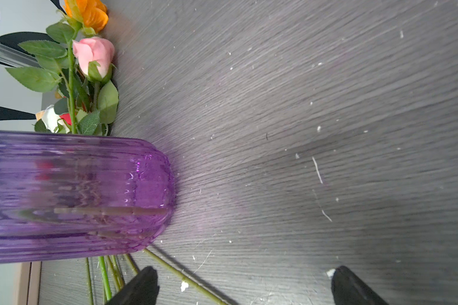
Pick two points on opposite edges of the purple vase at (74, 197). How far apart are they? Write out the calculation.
Real size ≈ 8.7 cm
Edge pixels: (74, 135), (74, 257)
Apparent size = 257 − 135 = 122 px
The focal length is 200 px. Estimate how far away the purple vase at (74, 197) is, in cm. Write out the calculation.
Distance from the camera = focal length × real size ÷ apparent size = 200 × 8.7 ÷ 122 = 14.3 cm
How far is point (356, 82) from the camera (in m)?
0.119
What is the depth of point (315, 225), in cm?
12.3
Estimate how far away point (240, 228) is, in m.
0.154
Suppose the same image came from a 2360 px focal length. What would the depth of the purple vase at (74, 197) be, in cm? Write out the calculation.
Distance from the camera = focal length × real size ÷ apparent size = 2360 × 8.7 ÷ 122 = 168.3 cm
